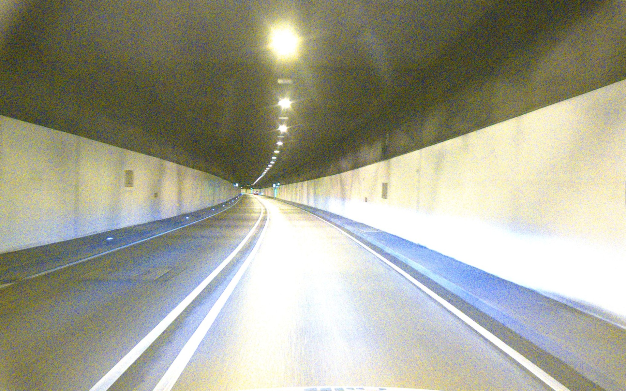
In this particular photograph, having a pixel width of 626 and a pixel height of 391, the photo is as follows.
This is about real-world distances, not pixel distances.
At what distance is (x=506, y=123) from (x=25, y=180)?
1014cm

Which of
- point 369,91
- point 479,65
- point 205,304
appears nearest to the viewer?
point 205,304

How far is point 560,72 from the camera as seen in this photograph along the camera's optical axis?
7370 millimetres

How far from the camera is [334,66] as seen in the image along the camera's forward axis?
14667mm

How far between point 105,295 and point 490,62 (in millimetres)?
7844

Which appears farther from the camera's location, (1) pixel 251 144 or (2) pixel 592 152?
(1) pixel 251 144

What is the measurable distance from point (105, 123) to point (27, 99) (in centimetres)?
510

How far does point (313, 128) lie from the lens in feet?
94.0

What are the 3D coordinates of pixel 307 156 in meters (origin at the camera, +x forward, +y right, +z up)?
(51.57, -1.01, 3.33)

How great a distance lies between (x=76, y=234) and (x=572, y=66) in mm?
12869

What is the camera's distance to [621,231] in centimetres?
583

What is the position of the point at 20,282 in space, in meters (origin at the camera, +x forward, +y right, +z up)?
(7.94, -4.50, -1.30)

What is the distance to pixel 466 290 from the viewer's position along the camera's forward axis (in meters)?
7.81

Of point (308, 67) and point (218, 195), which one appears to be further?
point (218, 195)

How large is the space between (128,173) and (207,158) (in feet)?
74.3

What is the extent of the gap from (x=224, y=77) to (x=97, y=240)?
19.7ft

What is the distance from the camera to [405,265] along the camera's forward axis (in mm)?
11531

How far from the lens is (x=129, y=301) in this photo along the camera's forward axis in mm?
7125

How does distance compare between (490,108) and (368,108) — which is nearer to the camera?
(490,108)

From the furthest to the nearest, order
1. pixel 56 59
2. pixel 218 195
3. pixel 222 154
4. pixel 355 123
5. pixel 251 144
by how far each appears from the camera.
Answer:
pixel 218 195 > pixel 222 154 > pixel 251 144 > pixel 355 123 > pixel 56 59

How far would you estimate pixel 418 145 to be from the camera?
15.5 meters

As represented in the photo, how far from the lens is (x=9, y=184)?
11.1 meters

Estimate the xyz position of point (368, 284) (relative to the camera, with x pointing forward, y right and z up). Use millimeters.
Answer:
(8918, 862, -1484)
